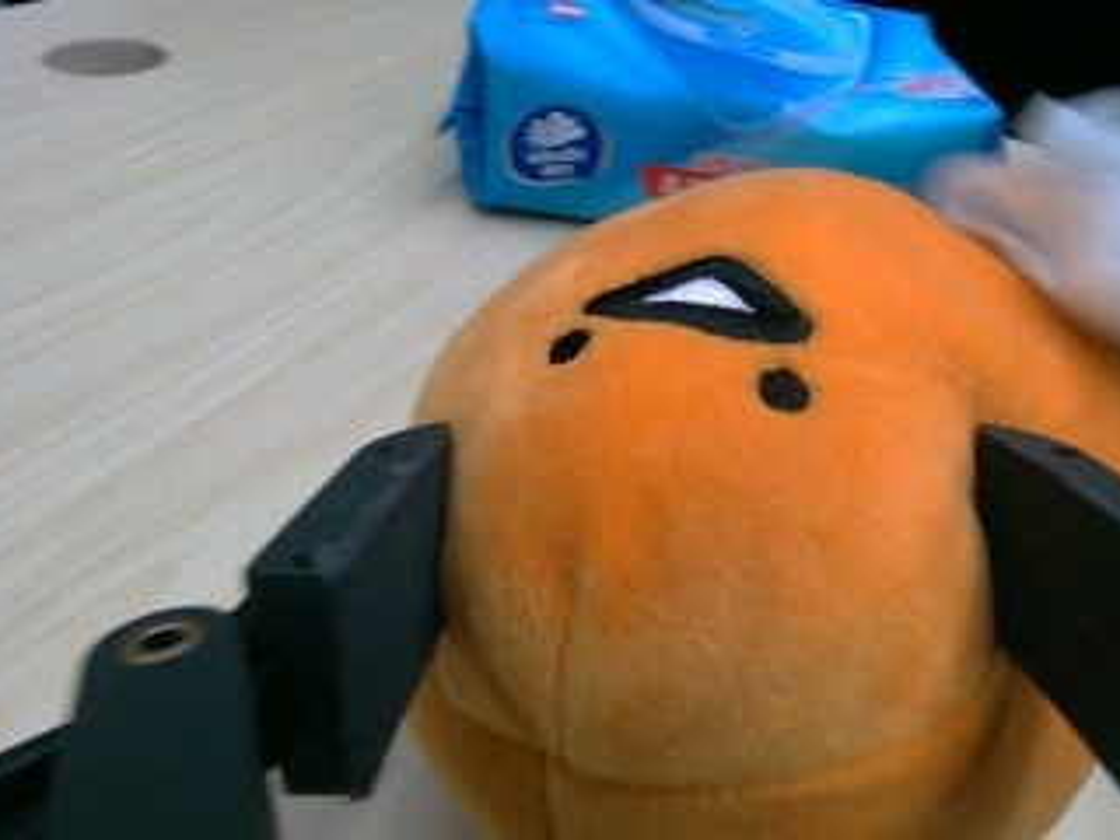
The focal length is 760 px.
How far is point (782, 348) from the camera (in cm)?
8.5
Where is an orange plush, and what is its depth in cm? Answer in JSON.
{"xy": [722, 673], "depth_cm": 7.1}
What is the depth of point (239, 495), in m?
0.18
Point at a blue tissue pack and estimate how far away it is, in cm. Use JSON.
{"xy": [631, 96], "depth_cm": 25.5}
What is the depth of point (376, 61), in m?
0.38
